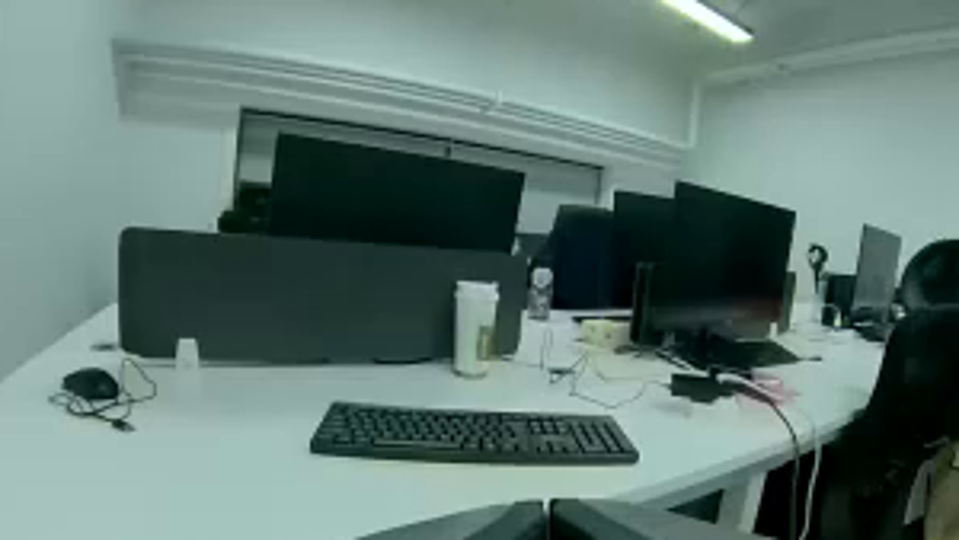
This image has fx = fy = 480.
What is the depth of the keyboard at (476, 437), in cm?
68.9
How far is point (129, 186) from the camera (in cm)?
287.9
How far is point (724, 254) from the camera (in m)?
1.296
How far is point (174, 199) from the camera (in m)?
3.073
